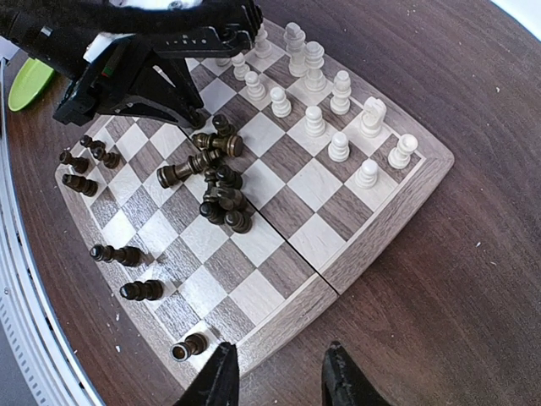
[request] Identify whichever of the spot at (436, 90) and the spot at (516, 245) lies farther from the camera. Tell me briefly.
[reply] The spot at (436, 90).
[request] At what distance from the camera does the spot at (134, 265) appear in cm? Tell me briefly.
[reply] It's about 21.7 cm away.
[request] depth of the spot at (439, 195)
In cm, please. Tell me briefly.
[reply] Roughly 21.7 cm from the viewpoint.
[request] Of the spot at (452, 55) and the spot at (157, 57), which lies nearer to the camera? Tell me briefly.
[reply] The spot at (157, 57).
[request] What is the depth value of the spot at (382, 386) in cm? Tell me briefly.
[reply] Somewhere near 18.8 cm.
